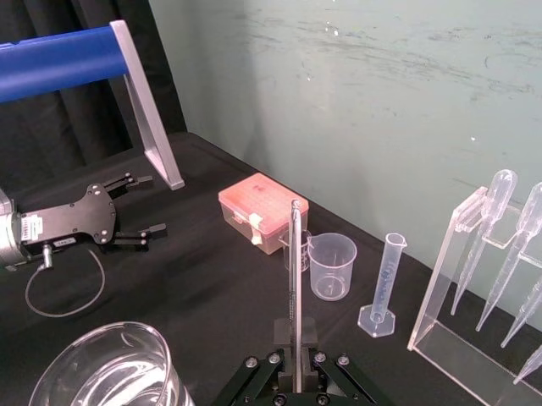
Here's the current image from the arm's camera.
<question>Pixel column 213, row 132 — depth?
a: 136.3 cm
b: 270.8 cm
c: 34.5 cm
d: 68.6 cm</question>
<answer>a</answer>
<question>Is pixel column 204, row 201 farther from the camera than pixel column 63, row 178, or is it the other way around?
a: pixel column 204, row 201
b: pixel column 63, row 178</question>
<answer>b</answer>
<question>Estimate the distance that separates pixel column 166, row 13 and pixel column 200, row 310.
a: 118.6 cm
b: 82.0 cm</question>
<answer>a</answer>
<question>Along the viewing direction, how far away is pixel column 99, row 233?
a: 17.9 cm
b: 37.3 cm
c: 78.0 cm</question>
<answer>b</answer>
<question>Let me know the depth of pixel column 18, row 18.
a: 159.2 cm
b: 88.5 cm</question>
<answer>b</answer>
<question>What's the camera depth reading for pixel column 200, row 310?
a: 12.5 cm
b: 22.7 cm
c: 41.3 cm</question>
<answer>c</answer>
<question>How far away from the viewer does pixel column 166, row 13 sit?
a: 240.2 cm
b: 119.8 cm</question>
<answer>b</answer>
